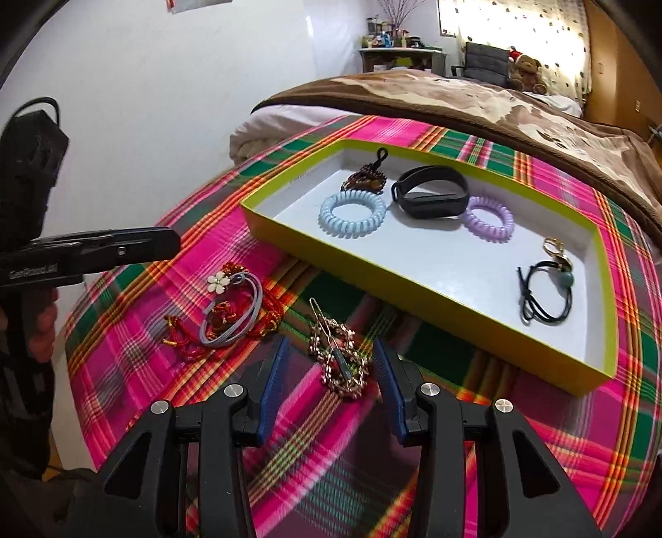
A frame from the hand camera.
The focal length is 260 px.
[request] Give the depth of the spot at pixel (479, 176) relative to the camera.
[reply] 0.188 m.
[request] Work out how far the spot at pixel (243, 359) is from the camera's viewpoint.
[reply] 0.140 m.
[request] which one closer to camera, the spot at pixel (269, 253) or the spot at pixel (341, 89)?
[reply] The spot at pixel (269, 253).
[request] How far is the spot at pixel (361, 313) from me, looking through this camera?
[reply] 0.150 m.
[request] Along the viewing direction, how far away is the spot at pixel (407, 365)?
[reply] 0.090 m.
